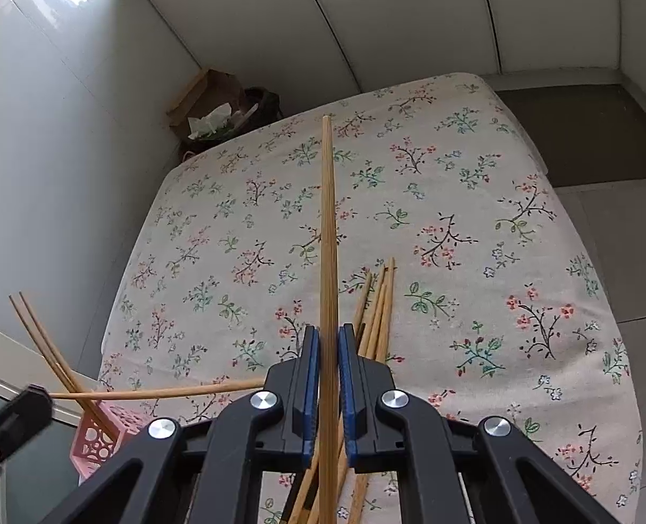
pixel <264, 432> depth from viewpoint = 7 cm
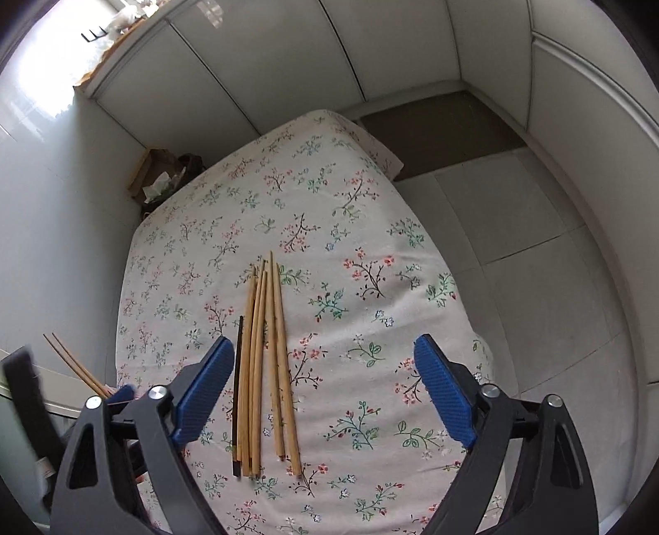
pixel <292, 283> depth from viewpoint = 29 cm
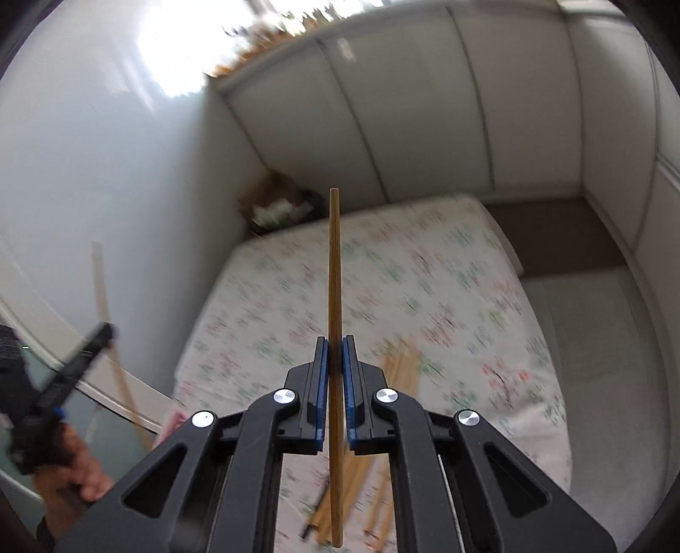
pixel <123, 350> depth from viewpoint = 41 cm
